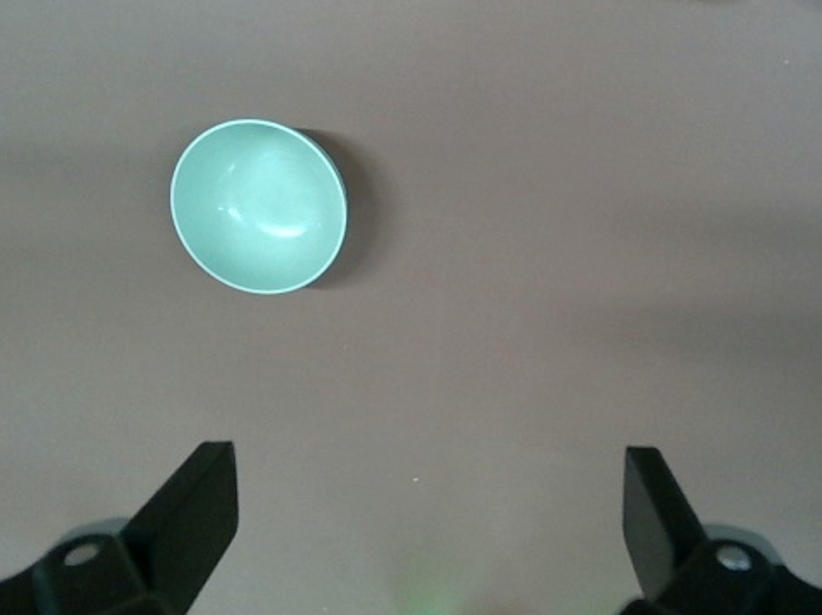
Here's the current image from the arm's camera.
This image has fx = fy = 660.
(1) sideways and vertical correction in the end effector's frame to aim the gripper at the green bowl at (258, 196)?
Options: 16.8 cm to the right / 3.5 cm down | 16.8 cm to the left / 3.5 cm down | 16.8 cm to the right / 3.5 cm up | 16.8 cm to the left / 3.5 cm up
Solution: 16.8 cm to the left / 3.5 cm up
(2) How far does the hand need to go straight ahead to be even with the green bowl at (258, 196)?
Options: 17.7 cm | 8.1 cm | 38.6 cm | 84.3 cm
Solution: 38.6 cm
